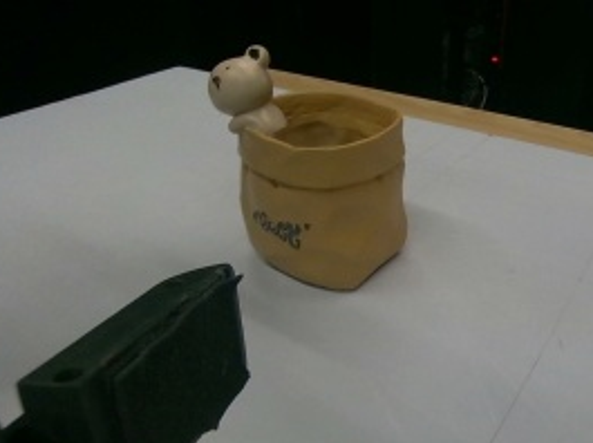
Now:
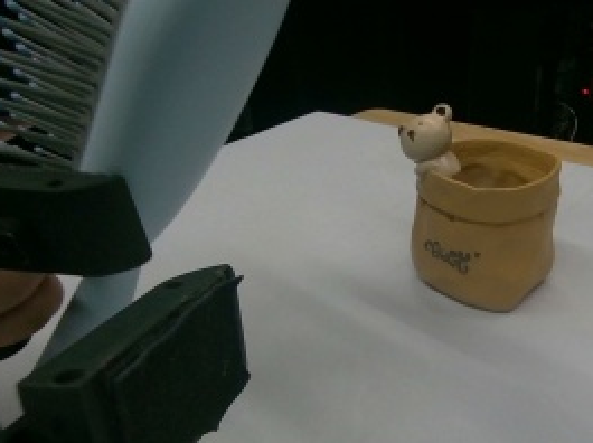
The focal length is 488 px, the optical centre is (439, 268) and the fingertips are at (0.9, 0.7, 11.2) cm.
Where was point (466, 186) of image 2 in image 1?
[283, 145]
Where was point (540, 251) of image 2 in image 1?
[386, 221]
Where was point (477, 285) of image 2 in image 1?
[312, 261]
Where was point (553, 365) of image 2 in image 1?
[394, 350]
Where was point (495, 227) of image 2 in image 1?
[323, 193]
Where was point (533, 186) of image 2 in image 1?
[363, 144]
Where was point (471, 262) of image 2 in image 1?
[301, 235]
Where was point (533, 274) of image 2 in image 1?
[381, 246]
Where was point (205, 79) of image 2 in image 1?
out of view
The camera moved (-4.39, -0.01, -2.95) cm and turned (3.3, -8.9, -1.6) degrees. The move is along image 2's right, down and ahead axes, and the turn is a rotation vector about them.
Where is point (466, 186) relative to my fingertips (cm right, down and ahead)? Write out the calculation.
In image 1: (283, 145)
Lens distortion: small
Without the rotation = (283, 145) rotated by (-3.3, 8.9, 1.6) degrees = (368, 175)
Shift in x = 368 − 466 = -98 px
Pixels from centre = 368 − 439 = -71 px
Depth = (focal length × move right − pixels from centre × move ahead) / shift = (488 × (-4.39) − (-71) × (-2.95)) / (-98) = (-2142.32 − 209.45) / (-98) = -2351.77 / (-98) = 24.0 cm
Right of the camera = (x − centre x) × depth / focal length = (466 − 439) × 24.0 / 488 = 1.3 cm
Down from the camera = (y − centre y) × depth / focal length = (186 − 268) × 24.0 / 488 = -4.0 cm
From the fingertips = (right, down, depth) − fingertips = (1.3, -4.0, 24.0) − (0.9, 0.7, 11.2) = (0.4, -4.7, 12.8) cm
If I closed now, would that point be between the fingertips? no
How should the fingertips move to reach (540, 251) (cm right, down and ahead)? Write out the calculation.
In image 1: (386, 221)
Lens distortion: small
Without the rotation = (386, 221) rotated by (-3.3, 8.9, 1.6) degrees = (463, 249)
Shift in x = 463 − 540 = -77 px
Pixels from centre = 463 − 439 = 24 px
Depth = (focal length × move right − pixels from centre × move ahead) / shift = (488 × (-4.39) − 24 × (-2.95)) / (-77) = (-2142.32 − (-70.8)) / (-77) = -2071.52 / (-77) = 26.9 cm
Right of the camera = (x − centre x) × depth / focal length = (540 − 439) × 26.9 / 488 = 5.6 cm
Down from the camera = (y − centre y) × depth / focal length = (251 − 268) × 26.9 / 488 = -0.9 cm
From the fingertips = (right, down, depth) − fingertips = (5.6, -0.9, 26.9) − (0.9, 0.7, 11.2) = (4.7, -1.6, 15.7) cm
If I closed now, would that point be between the fingertips? no
